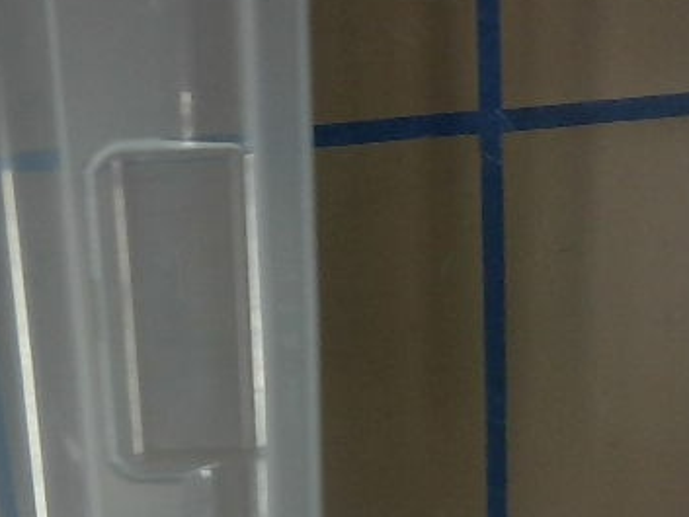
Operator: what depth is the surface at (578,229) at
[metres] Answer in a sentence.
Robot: The surface at (578,229) is at a depth of 0.422 metres.
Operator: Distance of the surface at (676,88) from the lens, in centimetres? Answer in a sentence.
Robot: The surface at (676,88) has a depth from the camera of 41.2 centimetres.
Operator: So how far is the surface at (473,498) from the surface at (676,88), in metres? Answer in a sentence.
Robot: A string stretched from the surface at (473,498) to the surface at (676,88) would measure 0.210 metres.
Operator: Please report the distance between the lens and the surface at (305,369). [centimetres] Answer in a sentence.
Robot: The depth of the surface at (305,369) is 23.2 centimetres.
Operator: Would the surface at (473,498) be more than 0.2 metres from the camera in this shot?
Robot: yep
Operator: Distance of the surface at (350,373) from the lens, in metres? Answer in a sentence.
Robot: The surface at (350,373) sits 0.427 metres from the camera.
